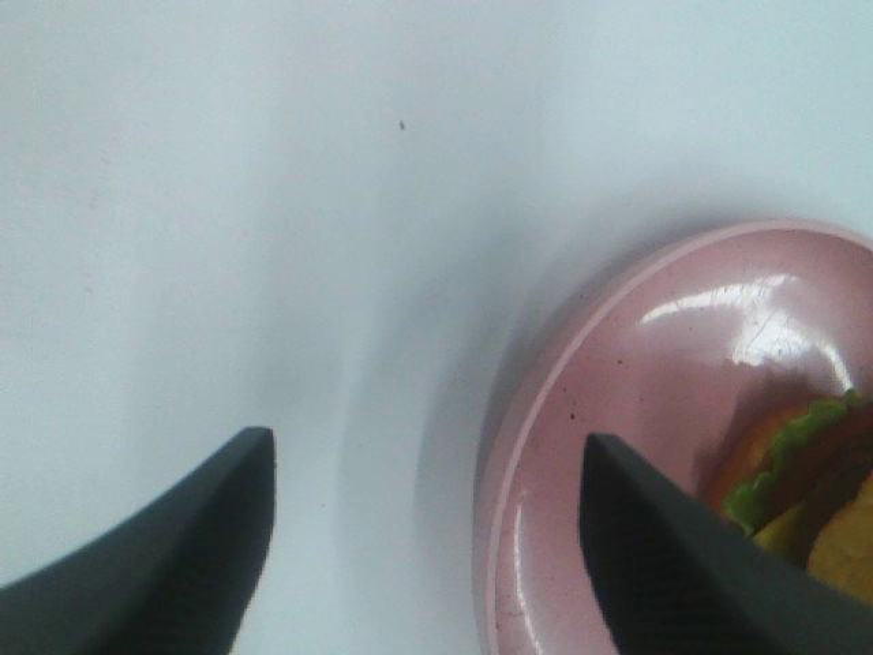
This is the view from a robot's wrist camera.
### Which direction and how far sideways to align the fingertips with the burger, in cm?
right by 11.4 centimetres

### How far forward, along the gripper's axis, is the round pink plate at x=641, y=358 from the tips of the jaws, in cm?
9.1 centimetres

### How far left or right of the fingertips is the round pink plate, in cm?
right by 6.6 centimetres

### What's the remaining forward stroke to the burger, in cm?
7.4 centimetres

